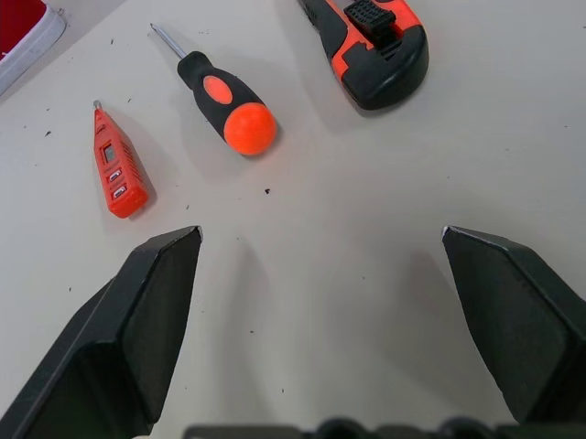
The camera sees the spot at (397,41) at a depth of 14.1 cm.
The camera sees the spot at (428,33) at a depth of 15.0 cm.
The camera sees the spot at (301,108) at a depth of 15.8 cm.
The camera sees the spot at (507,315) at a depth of 7.3 cm.
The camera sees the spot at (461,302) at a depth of 9.2 cm.
